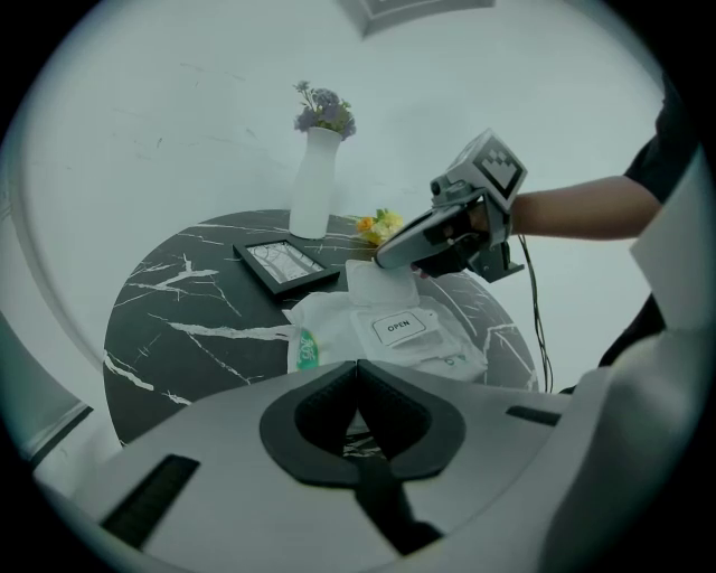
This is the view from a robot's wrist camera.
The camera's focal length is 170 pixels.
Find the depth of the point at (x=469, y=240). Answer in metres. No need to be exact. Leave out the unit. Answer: 0.17
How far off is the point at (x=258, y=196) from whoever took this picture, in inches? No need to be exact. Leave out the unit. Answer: 18
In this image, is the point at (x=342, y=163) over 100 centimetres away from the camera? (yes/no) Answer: no
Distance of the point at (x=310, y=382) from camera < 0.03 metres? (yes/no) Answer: no
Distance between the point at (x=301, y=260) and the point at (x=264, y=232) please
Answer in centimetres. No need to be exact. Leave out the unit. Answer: 17
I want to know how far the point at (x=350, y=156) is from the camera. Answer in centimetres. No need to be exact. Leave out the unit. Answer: 63
